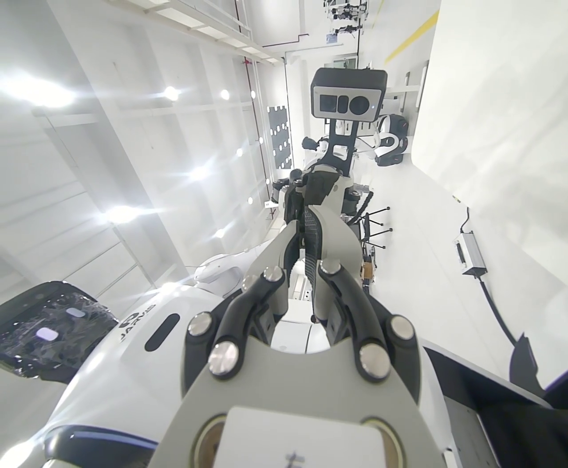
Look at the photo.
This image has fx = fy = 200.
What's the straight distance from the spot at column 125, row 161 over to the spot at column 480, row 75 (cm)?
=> 524cm
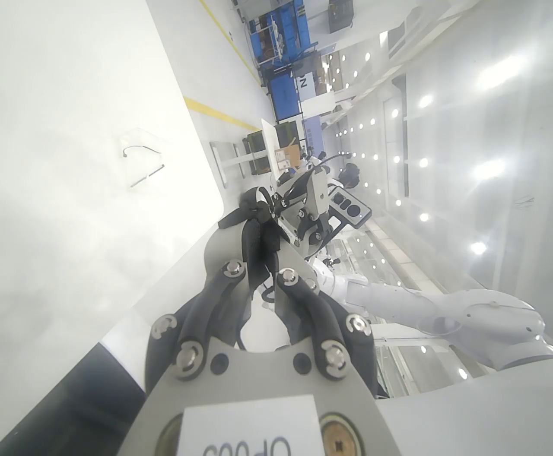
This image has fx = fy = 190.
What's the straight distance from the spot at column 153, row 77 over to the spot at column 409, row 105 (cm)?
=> 669cm
